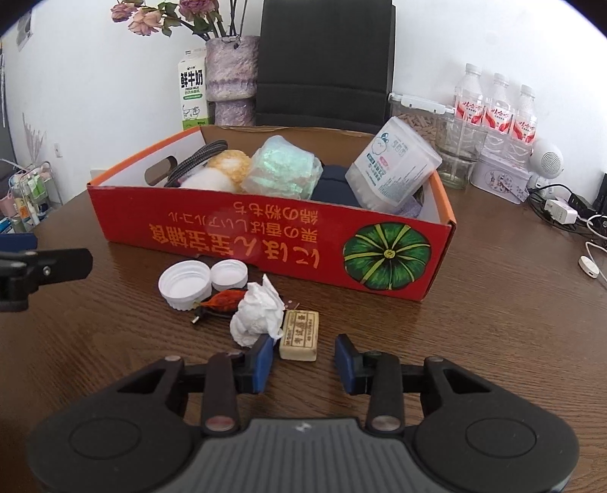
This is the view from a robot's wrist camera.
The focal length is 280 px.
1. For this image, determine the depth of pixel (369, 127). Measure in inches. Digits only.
17.5
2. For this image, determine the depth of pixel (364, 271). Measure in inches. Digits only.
7.8
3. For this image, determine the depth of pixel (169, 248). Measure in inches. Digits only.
9.3
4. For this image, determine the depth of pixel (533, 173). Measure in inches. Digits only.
16.4
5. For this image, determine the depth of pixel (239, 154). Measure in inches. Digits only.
10.9
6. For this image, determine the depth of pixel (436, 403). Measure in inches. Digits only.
2.7
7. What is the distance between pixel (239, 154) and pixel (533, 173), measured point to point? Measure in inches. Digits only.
22.4
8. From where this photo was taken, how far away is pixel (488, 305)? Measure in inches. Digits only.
8.1
